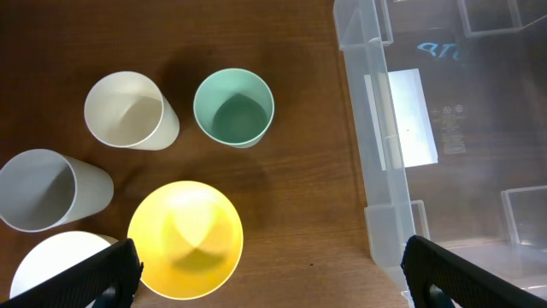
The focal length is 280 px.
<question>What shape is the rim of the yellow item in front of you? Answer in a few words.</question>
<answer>Round, roughly circular</answer>
<question>What is the direct line distance between the cream cup at pixel (129, 109) and the grey cup at pixel (47, 190)? Reply in plain English.</question>
<answer>The segment joining the cream cup at pixel (129, 109) and the grey cup at pixel (47, 190) has a length of 12.6 cm.</answer>
<question>Find the real distance, not the image one, between the spot at pixel (170, 212) and the green cup at pixel (232, 106). Reply in plain English.</question>
<answer>The spot at pixel (170, 212) and the green cup at pixel (232, 106) are 14.9 cm apart.</answer>
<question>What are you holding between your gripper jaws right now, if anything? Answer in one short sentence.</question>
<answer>I'm not holding anything between my jaws.</answer>
<question>Estimate how far from the lens the cream cup at pixel (129, 109) is. Reply in plain English.</question>
<answer>Looking through the camera, the cream cup at pixel (129, 109) is about 32.5 cm away.</answer>
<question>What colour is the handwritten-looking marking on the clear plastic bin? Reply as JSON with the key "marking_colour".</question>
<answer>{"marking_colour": "blue"}</answer>
